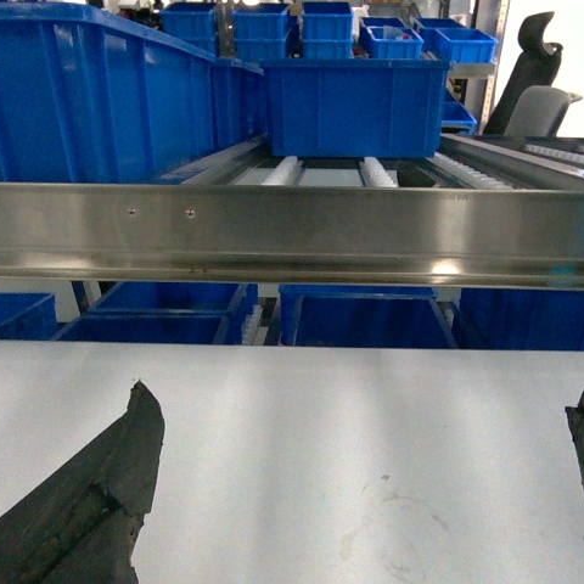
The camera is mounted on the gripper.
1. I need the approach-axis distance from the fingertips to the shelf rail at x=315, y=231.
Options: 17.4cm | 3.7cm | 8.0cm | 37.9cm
37.9cm
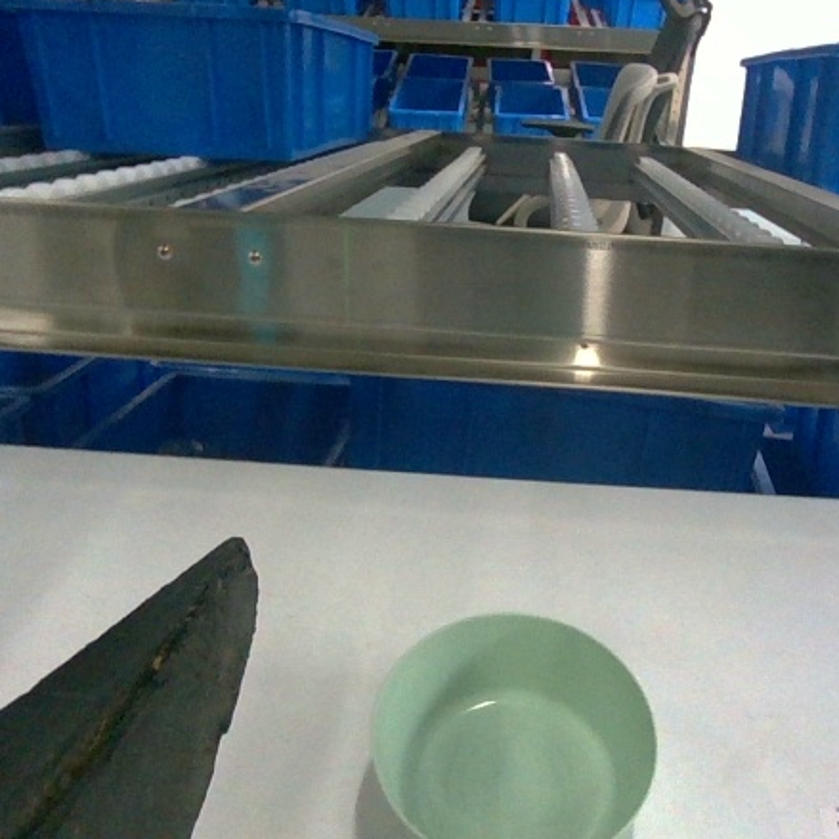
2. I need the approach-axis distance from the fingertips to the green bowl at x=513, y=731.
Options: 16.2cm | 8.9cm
16.2cm
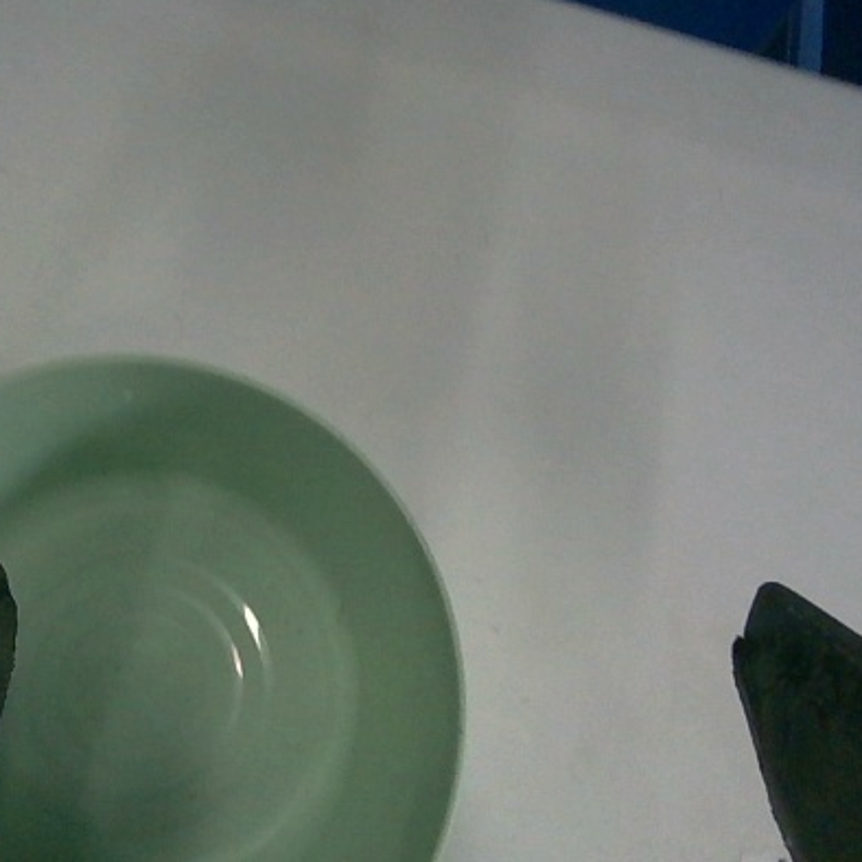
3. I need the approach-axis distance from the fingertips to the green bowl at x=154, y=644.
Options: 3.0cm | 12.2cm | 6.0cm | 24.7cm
6.0cm
